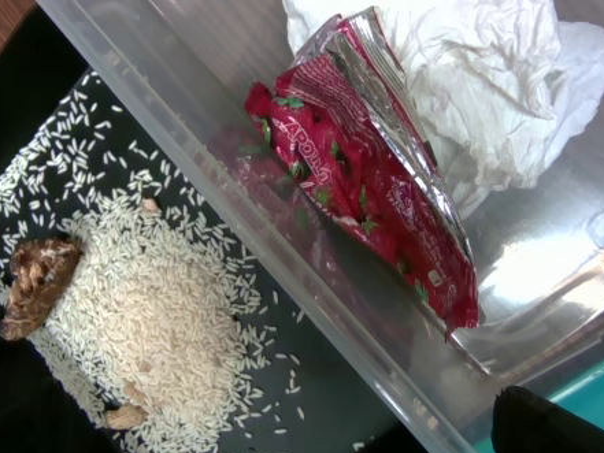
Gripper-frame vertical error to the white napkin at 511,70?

Up: 2.3 in.

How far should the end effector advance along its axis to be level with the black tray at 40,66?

6.8 in.

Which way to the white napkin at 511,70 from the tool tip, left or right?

Right.

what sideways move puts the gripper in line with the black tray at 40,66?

Left: 4.9 in.

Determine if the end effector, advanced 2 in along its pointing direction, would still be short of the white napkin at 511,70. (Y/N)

Y.

